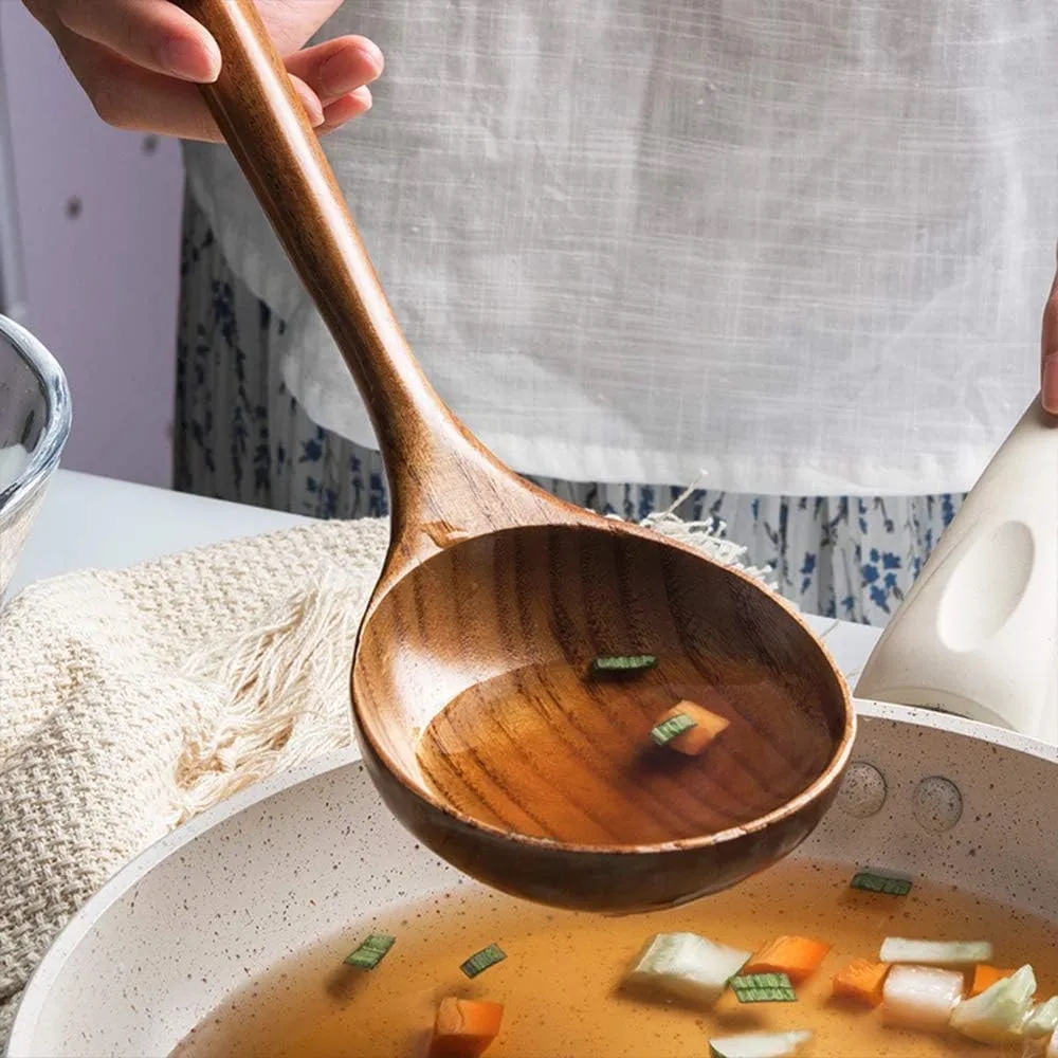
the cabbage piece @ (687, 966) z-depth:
21.9 inches.
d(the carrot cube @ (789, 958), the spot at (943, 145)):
12.8 inches.
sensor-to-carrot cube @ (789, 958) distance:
22.1 inches.
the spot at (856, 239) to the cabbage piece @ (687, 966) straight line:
12.9 inches.
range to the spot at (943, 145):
31.4 inches.
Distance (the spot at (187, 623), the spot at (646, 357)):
8.5 inches.
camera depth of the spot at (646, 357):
33.1 inches.
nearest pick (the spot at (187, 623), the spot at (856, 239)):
The spot at (187, 623).
